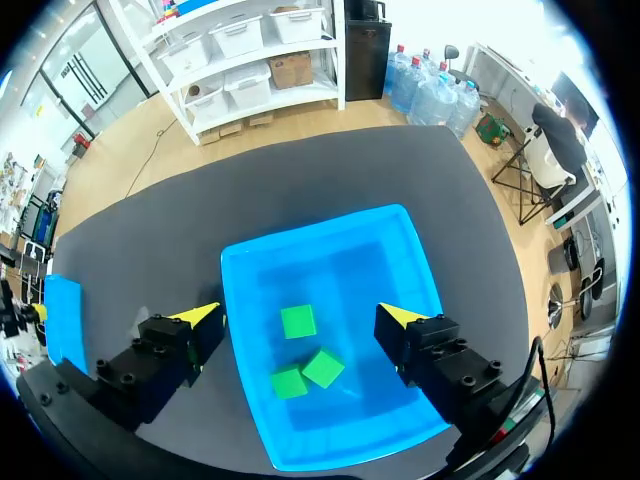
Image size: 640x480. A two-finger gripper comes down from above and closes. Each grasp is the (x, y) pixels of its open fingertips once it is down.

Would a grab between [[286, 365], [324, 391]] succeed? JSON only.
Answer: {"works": false, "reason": "blocked"}

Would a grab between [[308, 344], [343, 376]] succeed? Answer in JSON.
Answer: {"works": true}

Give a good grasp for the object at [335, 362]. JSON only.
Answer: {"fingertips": [[318, 339], [332, 383]]}

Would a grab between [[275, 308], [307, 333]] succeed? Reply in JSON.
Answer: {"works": false, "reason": "finger_hits_object"}

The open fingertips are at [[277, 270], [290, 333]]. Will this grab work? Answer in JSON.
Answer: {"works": false, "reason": "blocked"}

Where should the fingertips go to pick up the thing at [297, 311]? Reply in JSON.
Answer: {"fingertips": [[278, 324], [326, 315]]}

